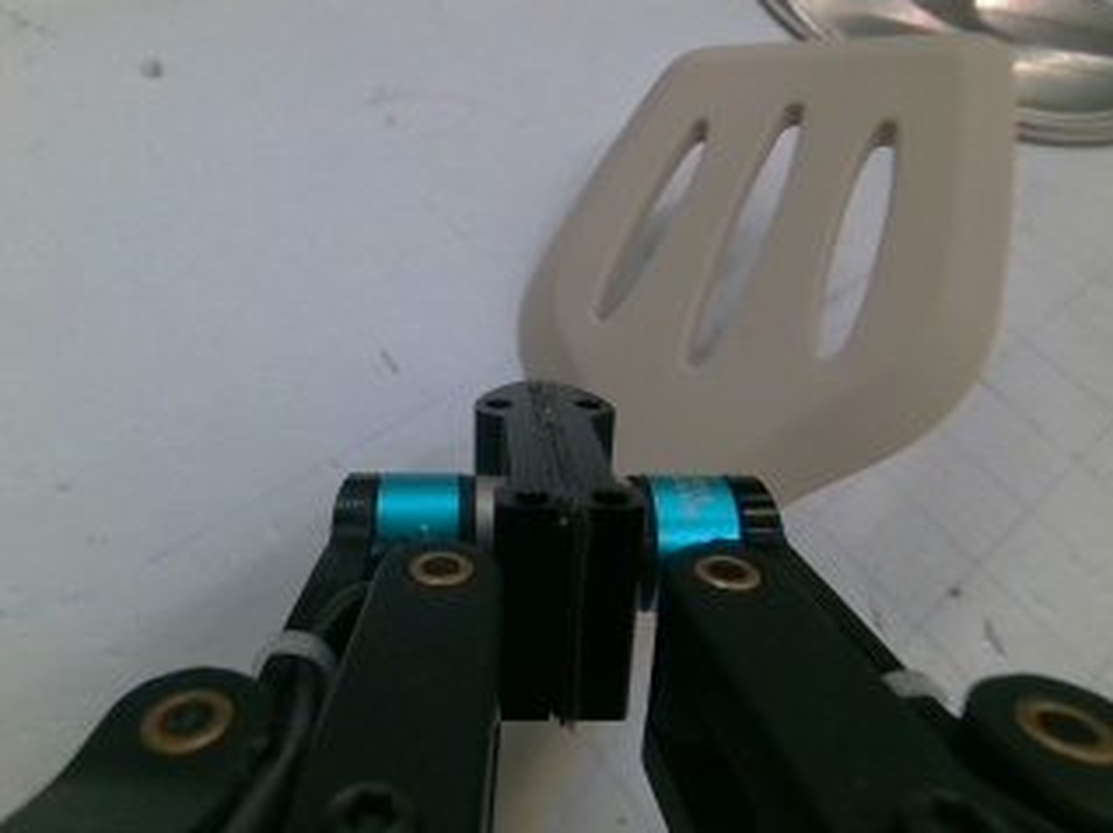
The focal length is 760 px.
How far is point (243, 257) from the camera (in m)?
0.153
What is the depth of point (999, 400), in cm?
15.8
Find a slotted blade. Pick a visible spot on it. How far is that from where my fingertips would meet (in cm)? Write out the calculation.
Where the fingertips would meet: pixel (526, 462), depth: about 11.4 cm
Slotted blade: pixel (778, 411), depth: about 11.7 cm
Ahead = object depth - fingertip depth = 11.7 - 11.4 = 0.3 cm
Right of the fingertips: about 3.9 cm
Down from the fingertips: about -0.8 cm
Straight-line distance = sqrt(ahead^2 + right^2 + down^2) = sqrt(0.3^2 + 3.9^2 + (-0.8)^2) = 4.0 cm
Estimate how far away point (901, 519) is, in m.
0.139
